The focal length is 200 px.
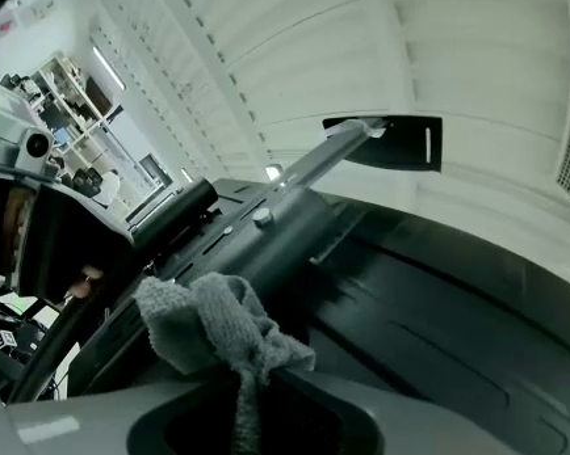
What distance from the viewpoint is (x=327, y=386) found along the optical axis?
0.07 m

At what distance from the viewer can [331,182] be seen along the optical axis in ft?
7.04

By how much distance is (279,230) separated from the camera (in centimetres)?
12.3

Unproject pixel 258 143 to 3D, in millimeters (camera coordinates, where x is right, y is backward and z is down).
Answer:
(-320, -2459, -1065)

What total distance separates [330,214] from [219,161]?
13.274 ft

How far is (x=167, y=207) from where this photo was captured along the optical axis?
0.26 m

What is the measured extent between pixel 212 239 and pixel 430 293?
254mm

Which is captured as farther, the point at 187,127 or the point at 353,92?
the point at 187,127

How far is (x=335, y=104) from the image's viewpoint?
1.51 metres

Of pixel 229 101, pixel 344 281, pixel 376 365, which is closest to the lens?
pixel 376 365

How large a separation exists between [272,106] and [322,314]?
7.307ft

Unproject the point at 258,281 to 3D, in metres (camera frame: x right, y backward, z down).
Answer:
(-0.016, -0.112, 0.031)

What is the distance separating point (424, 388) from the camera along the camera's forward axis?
4.39 inches

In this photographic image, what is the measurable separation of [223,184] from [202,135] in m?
3.35

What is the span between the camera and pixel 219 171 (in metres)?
3.84

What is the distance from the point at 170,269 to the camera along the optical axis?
21.8 centimetres

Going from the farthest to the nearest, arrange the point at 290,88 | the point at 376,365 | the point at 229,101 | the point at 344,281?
the point at 229,101, the point at 290,88, the point at 344,281, the point at 376,365

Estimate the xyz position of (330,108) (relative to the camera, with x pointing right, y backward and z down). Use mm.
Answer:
(381, -1568, -988)

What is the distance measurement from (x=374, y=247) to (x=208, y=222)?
0.773 ft

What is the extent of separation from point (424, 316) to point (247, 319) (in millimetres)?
179

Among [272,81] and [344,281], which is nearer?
[344,281]

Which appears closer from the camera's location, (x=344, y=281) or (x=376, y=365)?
(x=376, y=365)

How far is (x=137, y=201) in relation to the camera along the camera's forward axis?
4.04m
